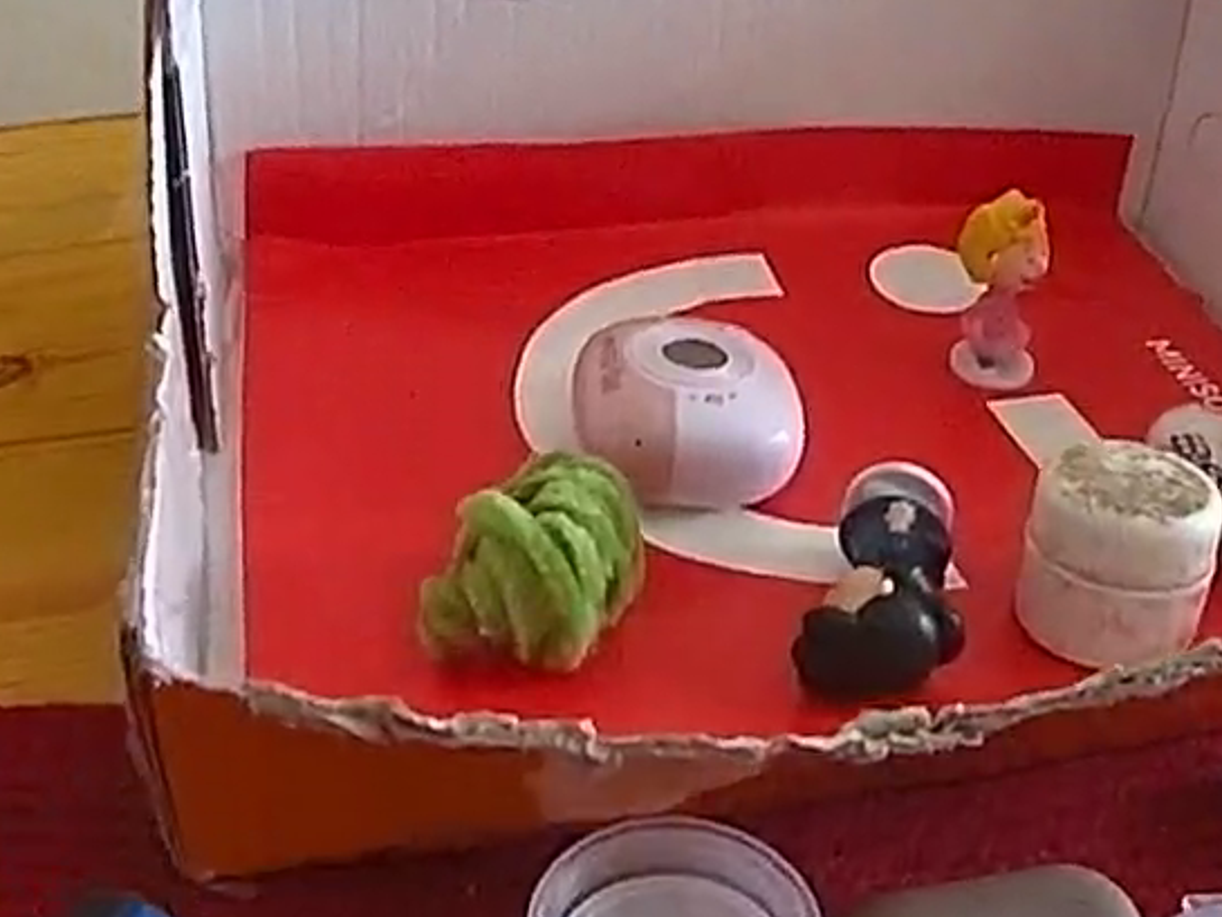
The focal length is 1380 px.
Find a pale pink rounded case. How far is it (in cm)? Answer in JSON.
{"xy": [687, 406], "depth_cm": 25.9}
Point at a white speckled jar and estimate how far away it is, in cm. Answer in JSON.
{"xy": [1119, 548], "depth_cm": 23.0}
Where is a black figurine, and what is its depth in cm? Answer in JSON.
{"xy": [884, 615], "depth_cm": 22.0}
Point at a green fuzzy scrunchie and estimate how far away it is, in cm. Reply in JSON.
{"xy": [534, 563], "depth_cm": 20.9}
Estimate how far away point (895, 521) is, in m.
0.244
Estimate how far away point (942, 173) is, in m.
0.382
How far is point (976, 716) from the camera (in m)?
0.181
